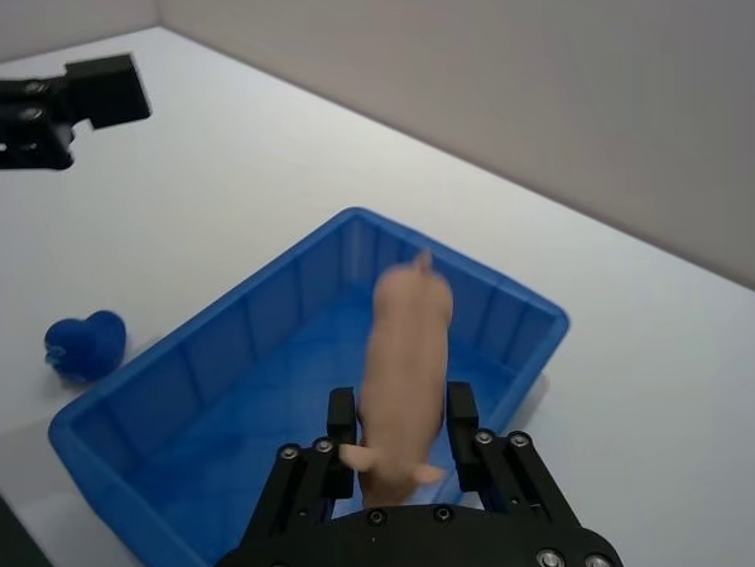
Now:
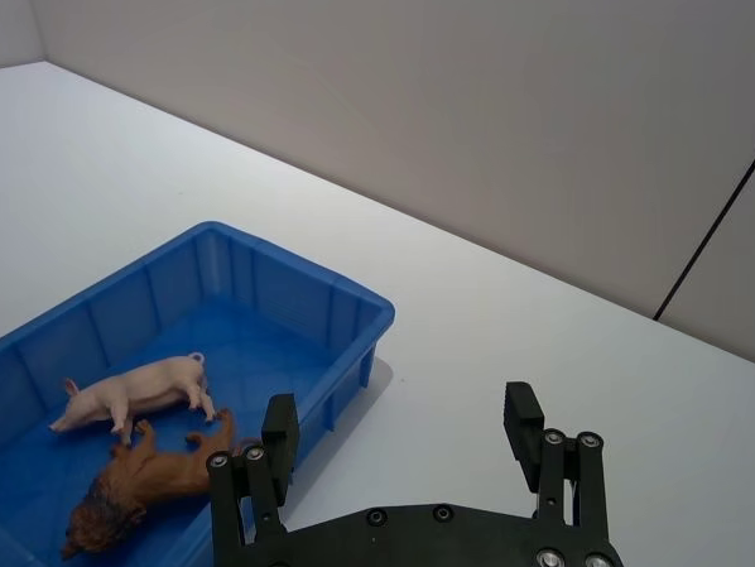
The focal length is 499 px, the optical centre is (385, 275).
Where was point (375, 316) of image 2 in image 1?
[549, 326]
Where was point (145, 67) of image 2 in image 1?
[261, 31]
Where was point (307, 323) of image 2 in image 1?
[456, 322]
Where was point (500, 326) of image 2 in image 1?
[663, 332]
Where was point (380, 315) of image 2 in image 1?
[554, 325]
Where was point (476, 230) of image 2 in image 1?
[625, 217]
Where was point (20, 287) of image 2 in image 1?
[161, 267]
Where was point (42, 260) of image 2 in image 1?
[178, 239]
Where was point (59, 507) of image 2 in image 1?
[224, 509]
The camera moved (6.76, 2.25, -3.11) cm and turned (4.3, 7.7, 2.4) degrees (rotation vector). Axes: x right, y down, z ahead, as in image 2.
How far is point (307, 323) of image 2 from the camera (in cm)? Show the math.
Match in image 1: (456, 322)
Lens distortion: small
Corrected for the turn = (456, 322) rotated by (-4.3, -7.7, -2.4) degrees = (391, 358)
Shift in x = 391 - 307 = 84 px
Pixels from centre = 391 - 385 = 6 px
Depth = (focal length * move right - pixels from centre * move ahead) / shift = (499 * 6.76 - 6 * (-3.11)) / 84 = (3373.24 - (-18.66)) / 84 = 3391.9 / 84 = 40.4 cm
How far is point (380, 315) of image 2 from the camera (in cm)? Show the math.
Match in image 1: (554, 325)
Lens distortion: small
Corrected for the turn = (554, 325) rotated by (-4.3, -7.7, -2.4) degrees = (486, 355)
Shift in x = 486 - 380 = 106 px
Pixels from centre = 486 - 385 = 101 px
Depth = (focal length * move right - pixels from centre * move ahead) / shift = (499 * 6.76 - 101 * (-3.11)) / 106 = (3373.24 - (-314.11)) / 106 = 3687.35 / 106 = 34.8 cm
